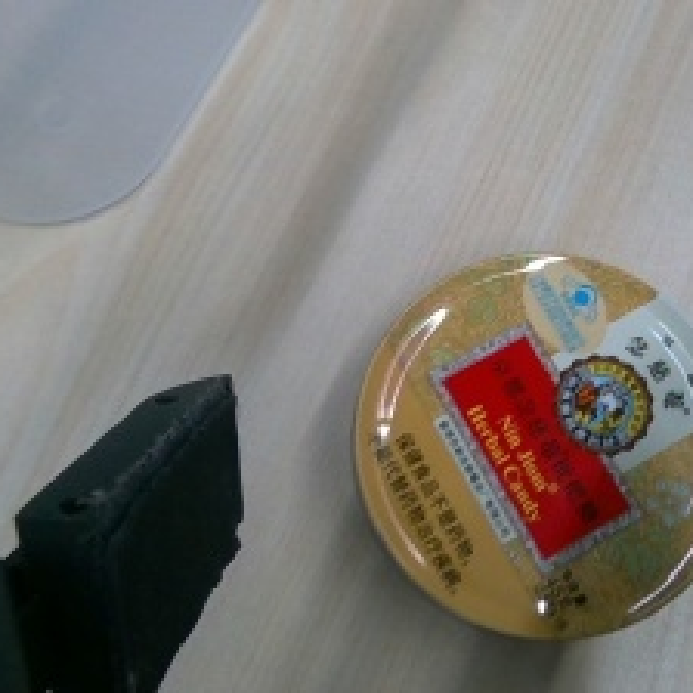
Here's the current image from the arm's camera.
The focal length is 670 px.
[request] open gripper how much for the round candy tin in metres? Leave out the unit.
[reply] 0.069
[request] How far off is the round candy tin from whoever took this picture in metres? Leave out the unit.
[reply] 0.122
